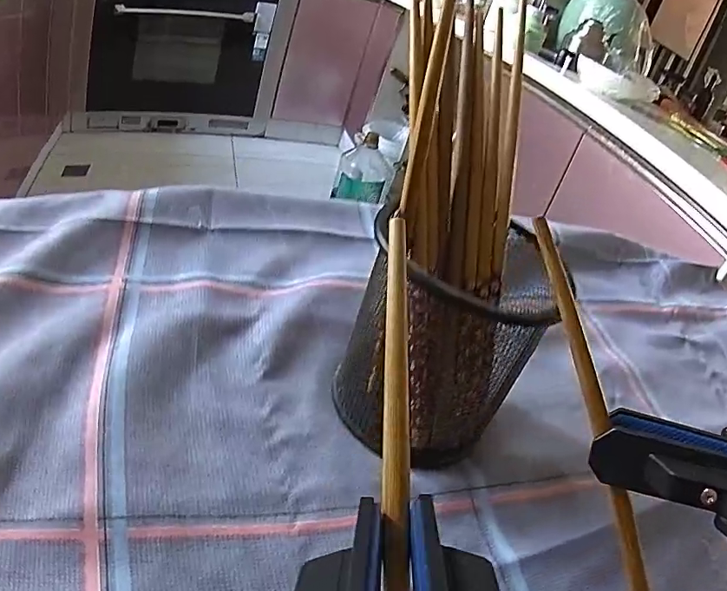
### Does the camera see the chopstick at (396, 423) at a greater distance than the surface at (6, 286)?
No

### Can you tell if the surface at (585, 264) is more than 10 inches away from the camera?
Yes

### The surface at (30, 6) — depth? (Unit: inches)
48.0 inches

